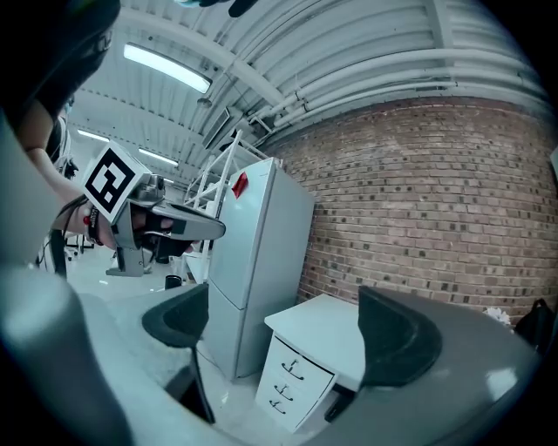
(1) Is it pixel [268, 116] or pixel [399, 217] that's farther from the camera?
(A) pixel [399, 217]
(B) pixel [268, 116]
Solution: B
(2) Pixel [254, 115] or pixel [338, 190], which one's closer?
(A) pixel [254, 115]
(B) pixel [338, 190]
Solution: B
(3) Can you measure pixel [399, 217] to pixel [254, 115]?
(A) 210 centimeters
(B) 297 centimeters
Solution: A
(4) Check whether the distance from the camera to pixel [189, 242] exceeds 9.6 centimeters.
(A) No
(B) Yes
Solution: B
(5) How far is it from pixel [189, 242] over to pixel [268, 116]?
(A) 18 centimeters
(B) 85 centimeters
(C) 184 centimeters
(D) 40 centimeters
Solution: C
